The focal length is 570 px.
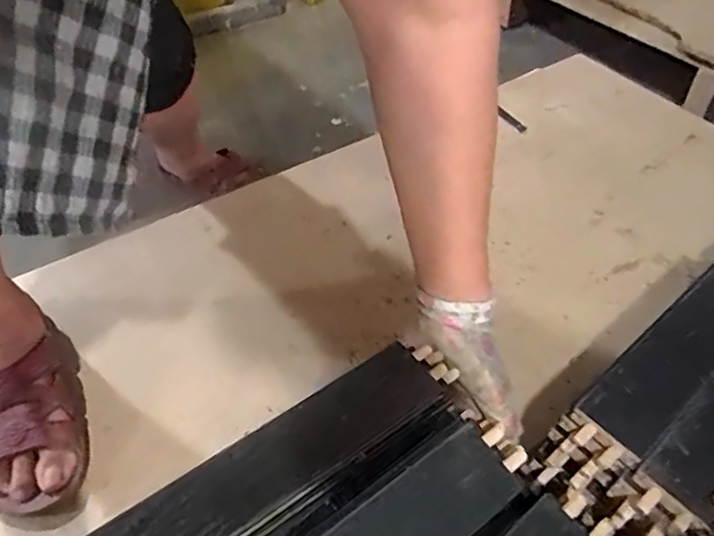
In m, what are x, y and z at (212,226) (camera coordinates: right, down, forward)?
(-0.179, -0.051, 0.718)

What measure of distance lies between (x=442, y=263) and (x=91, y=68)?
0.820 feet

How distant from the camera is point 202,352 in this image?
602 millimetres

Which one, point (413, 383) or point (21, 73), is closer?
point (21, 73)

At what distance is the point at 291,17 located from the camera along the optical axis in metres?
1.329

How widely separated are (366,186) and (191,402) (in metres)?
0.435

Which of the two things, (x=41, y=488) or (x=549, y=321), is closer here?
(x=41, y=488)

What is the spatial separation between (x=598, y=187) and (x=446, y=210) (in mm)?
479

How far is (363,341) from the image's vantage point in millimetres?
592

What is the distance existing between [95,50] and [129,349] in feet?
1.119

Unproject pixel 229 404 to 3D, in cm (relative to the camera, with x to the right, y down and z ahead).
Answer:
(-12.1, 13.1, 55.4)

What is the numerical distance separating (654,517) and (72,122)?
1.392ft

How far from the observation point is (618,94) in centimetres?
86.4

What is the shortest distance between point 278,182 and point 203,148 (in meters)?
0.241

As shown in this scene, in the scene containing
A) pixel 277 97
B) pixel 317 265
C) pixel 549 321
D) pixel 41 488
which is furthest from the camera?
pixel 277 97

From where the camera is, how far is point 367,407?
376 mm

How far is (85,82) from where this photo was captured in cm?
35.4

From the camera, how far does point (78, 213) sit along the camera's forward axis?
367 millimetres

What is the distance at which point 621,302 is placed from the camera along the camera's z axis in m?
0.602

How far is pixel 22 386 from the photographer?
51.5 centimetres

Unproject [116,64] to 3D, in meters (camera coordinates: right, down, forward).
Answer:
(-0.151, -0.128, 0.368)

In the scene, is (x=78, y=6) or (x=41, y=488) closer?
(x=78, y=6)

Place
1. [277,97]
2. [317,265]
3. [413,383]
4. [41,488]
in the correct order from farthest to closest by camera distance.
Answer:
1. [277,97]
2. [317,265]
3. [41,488]
4. [413,383]
